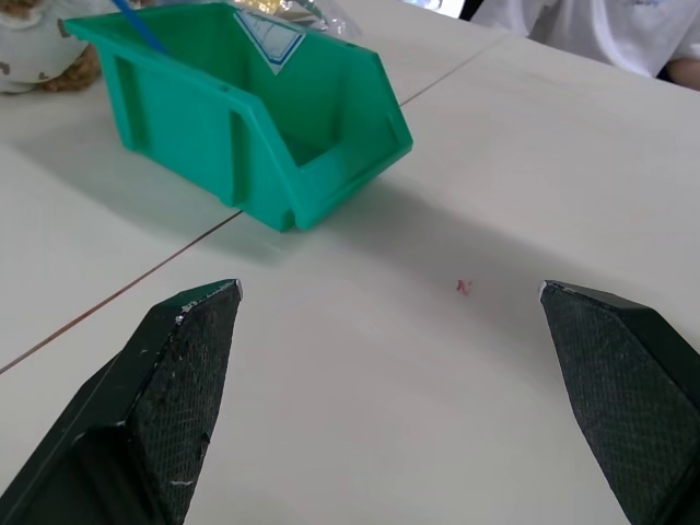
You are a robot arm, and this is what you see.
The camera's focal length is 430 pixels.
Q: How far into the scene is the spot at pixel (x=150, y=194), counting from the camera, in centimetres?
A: 26.3 cm
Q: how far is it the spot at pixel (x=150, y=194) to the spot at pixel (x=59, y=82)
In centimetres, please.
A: 15.4 cm
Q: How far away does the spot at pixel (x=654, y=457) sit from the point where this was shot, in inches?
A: 2.5 in
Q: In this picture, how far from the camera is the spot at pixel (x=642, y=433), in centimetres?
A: 6.7 cm
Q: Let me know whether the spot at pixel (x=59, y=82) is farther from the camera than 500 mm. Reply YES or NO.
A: NO
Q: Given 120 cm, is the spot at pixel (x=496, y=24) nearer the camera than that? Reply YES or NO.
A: YES
